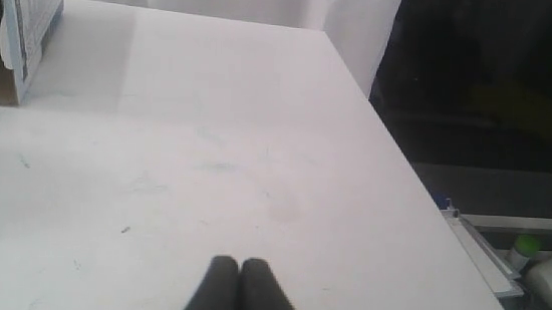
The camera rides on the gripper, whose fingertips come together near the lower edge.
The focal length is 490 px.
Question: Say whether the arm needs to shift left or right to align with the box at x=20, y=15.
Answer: left

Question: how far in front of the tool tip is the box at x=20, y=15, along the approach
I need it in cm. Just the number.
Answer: 34.3

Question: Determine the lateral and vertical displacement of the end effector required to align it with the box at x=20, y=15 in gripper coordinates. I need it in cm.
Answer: 18.2 to the left; 4.2 up

